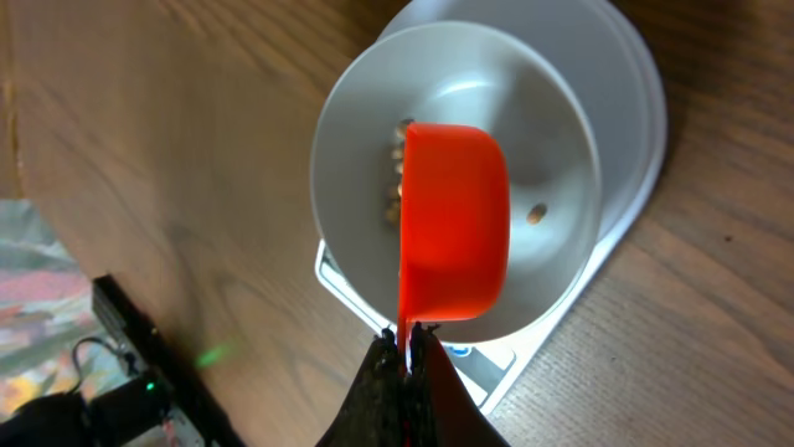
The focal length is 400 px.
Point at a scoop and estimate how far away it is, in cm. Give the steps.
Position in the image: (455, 194)
Opposite edges: (453, 319), (457, 126)
Size in the image = √((457 - 453)² + (319 - 126)²) = 193 px
Physical size ≈ 5.4 cm
Depth = focal length · physical size / size in the image = 400 · 5.4 / 193 = 11.2 cm
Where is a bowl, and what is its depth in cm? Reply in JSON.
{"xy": [450, 73], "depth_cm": 17.3}
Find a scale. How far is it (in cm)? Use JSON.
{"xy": [577, 31], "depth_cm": 15.3}
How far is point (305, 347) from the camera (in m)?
0.344
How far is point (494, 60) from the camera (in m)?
0.152
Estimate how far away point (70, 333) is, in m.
0.974
